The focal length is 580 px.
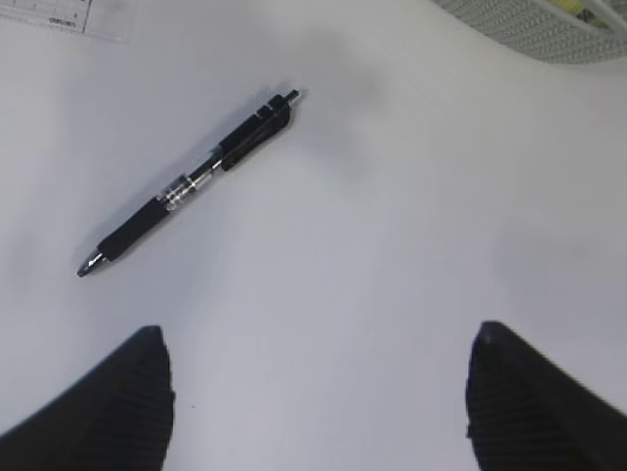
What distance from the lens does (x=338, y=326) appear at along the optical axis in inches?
12.83

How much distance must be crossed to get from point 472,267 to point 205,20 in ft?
0.67

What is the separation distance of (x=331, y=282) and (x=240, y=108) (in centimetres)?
10.8

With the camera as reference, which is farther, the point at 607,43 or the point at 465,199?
the point at 465,199

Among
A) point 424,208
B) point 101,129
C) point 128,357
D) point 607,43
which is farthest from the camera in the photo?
point 424,208

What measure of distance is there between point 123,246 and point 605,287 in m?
0.28

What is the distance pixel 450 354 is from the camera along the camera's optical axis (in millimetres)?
336

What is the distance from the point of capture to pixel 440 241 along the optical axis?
1.099 feet

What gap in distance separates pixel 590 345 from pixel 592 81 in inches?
6.26

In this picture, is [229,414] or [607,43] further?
[229,414]

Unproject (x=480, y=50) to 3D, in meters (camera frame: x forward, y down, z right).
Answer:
(0.338, -0.108, 0.098)

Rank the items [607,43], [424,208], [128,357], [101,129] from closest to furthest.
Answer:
[128,357]
[607,43]
[101,129]
[424,208]

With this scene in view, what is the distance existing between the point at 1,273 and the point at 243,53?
16.8cm

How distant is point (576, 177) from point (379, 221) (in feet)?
0.41

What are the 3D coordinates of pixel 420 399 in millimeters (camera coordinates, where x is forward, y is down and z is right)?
(334, 93, 61)

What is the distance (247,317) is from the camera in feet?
1.04

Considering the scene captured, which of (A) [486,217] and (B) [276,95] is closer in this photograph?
(B) [276,95]

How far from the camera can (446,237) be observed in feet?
1.10

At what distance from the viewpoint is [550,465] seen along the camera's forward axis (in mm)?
84

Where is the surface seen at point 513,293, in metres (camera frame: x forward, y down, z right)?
(0.342, 0.034, 0.118)

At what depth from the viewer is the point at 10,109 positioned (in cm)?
29.9

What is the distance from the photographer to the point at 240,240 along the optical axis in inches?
12.49

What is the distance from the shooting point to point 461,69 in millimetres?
336
